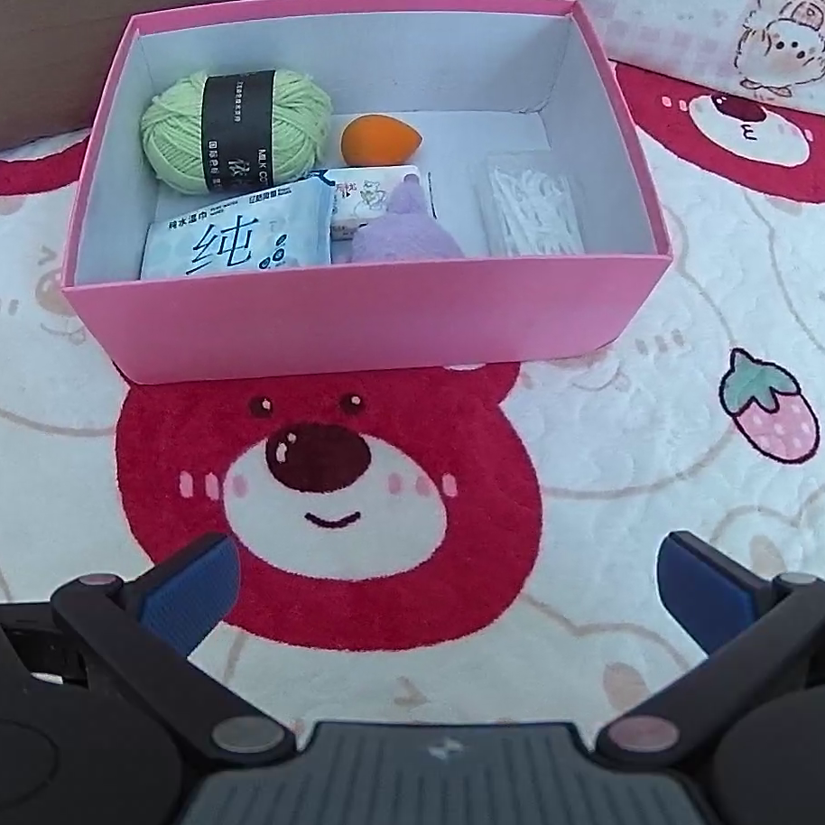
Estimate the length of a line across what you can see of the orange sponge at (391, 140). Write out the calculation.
Physical size ~ 5.3 cm
Edges: (340, 140), (421, 140)
Apparent size = 421 - 340 = 81 px
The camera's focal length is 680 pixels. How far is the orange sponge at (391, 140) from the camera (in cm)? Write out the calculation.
Depth = focal length * physical size / apparent size = 680 * 5.3 / 81 = 44.5 cm
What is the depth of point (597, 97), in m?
0.37
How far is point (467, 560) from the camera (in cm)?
33.6
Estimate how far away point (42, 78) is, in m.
0.37
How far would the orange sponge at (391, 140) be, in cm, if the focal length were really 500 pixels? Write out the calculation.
Depth = focal length * physical size / apparent size = 500 * 5.3 / 81 = 32.7 cm
